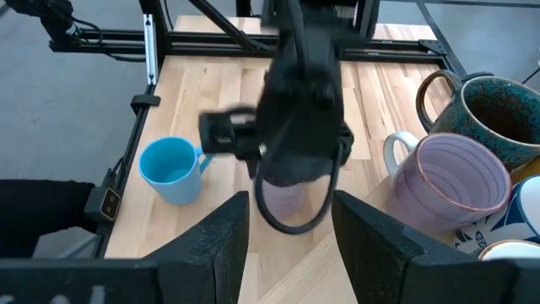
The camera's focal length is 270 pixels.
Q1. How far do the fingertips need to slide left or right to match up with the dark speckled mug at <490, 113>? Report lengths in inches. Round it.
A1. Right 10in.

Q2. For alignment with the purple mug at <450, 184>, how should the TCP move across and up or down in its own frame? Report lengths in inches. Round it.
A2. Right 8in, then down 3in.

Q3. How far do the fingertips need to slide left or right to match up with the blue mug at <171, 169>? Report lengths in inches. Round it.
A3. Left 7in.

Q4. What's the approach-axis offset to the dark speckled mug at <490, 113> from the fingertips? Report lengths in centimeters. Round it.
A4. 23cm.

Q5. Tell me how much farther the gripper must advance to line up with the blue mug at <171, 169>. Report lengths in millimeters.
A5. 351mm.

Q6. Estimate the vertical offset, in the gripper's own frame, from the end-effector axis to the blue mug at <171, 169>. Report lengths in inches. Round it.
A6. Down 6in.

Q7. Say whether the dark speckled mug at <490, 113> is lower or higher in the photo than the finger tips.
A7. Higher.

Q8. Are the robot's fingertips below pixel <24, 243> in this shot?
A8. No.

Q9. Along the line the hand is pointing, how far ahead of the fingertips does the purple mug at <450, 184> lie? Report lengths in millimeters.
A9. 178mm.

